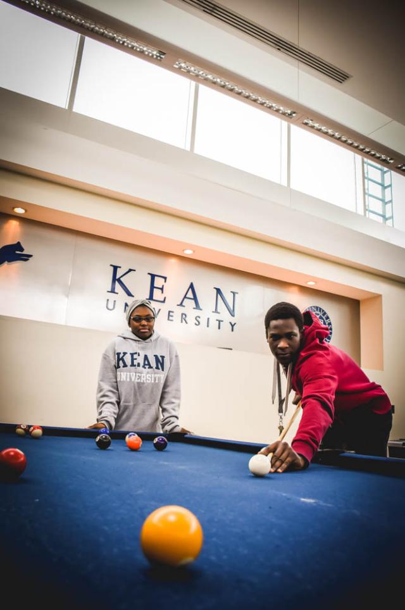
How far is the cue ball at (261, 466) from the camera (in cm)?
143.8
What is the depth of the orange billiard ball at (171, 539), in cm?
61.2
